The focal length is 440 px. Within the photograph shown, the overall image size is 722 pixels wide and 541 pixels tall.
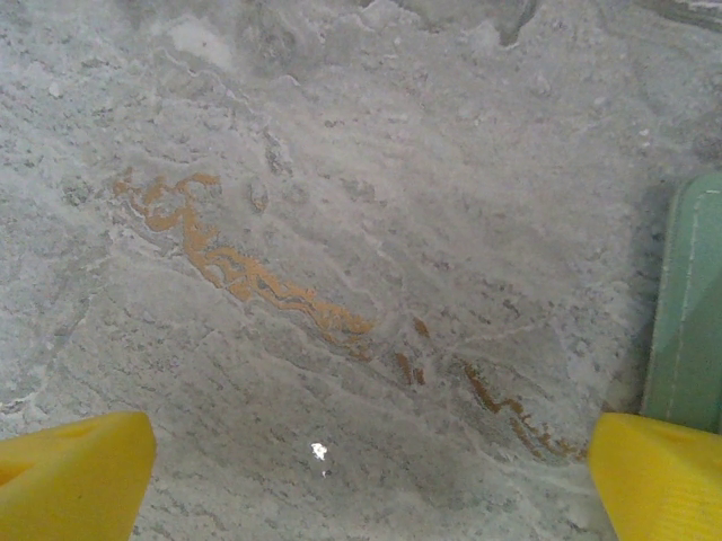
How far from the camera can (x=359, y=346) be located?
0.100 meters

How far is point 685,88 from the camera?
86mm

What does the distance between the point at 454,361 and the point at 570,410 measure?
2.6cm

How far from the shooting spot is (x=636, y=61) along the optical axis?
0.087 meters

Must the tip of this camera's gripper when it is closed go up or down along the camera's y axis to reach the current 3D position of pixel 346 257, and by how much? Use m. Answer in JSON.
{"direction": "up", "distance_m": 0.038}

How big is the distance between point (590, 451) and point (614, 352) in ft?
0.072

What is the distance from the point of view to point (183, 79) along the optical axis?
4.05 inches

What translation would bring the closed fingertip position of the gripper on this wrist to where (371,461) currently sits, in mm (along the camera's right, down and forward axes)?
(0, 9, 8)

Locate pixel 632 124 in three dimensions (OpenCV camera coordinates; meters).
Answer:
(0.053, -0.029, 0.088)

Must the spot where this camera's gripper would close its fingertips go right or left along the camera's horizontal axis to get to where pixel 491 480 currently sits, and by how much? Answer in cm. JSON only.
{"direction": "right", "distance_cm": 2.6}

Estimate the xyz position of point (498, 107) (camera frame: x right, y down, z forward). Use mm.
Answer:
(27, -34, 92)

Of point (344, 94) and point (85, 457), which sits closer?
point (85, 457)

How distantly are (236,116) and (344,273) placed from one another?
0.044 metres

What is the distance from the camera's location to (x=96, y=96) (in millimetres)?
107

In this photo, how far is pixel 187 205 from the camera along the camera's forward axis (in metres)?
0.105

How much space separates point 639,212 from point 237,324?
0.296 ft

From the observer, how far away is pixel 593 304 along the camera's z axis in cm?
9.1

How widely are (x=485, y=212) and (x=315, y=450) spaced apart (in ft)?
0.218

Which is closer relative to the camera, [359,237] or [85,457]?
[85,457]

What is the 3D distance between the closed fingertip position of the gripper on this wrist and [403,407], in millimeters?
10

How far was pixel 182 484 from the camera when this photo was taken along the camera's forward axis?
0.110m

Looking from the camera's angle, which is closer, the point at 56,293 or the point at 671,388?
the point at 671,388

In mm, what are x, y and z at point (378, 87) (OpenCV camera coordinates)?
(3, -40, 96)

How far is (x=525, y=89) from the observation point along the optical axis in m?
0.091

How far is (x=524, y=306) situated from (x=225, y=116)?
0.260 ft
